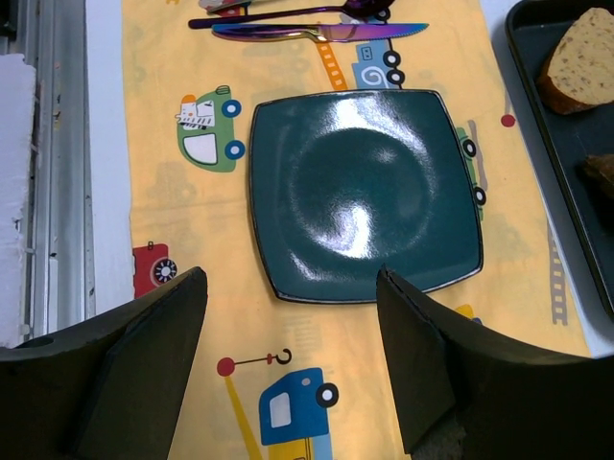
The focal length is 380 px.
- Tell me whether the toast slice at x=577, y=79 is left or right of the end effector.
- Right.
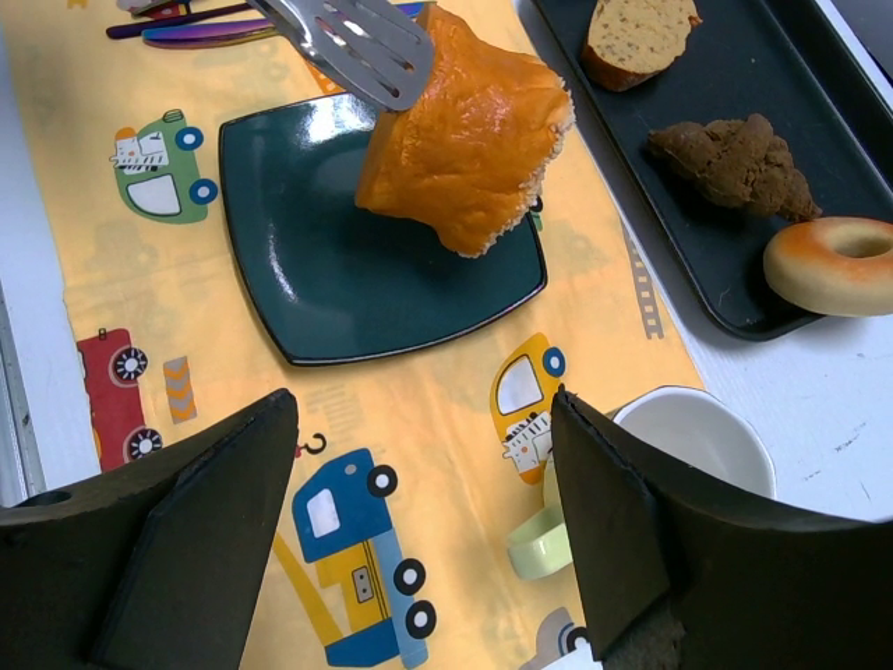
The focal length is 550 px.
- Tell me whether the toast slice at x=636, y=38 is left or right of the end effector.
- Right.
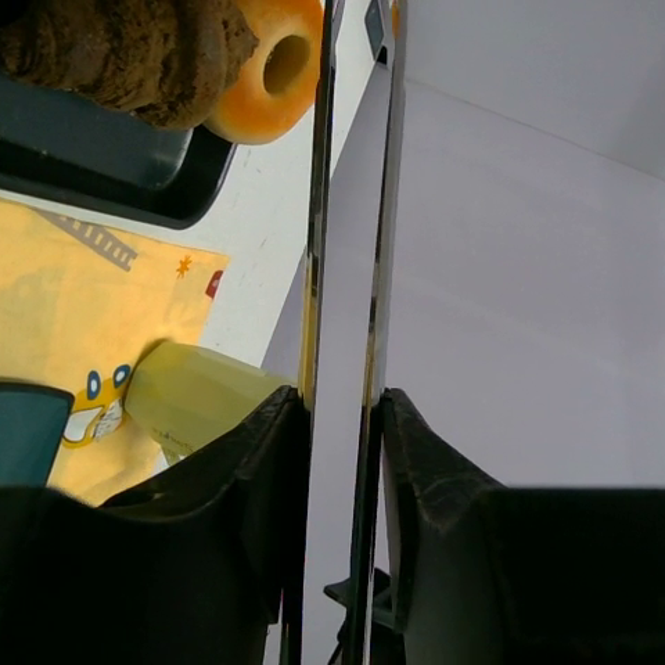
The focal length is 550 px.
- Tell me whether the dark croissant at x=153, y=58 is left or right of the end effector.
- Left.
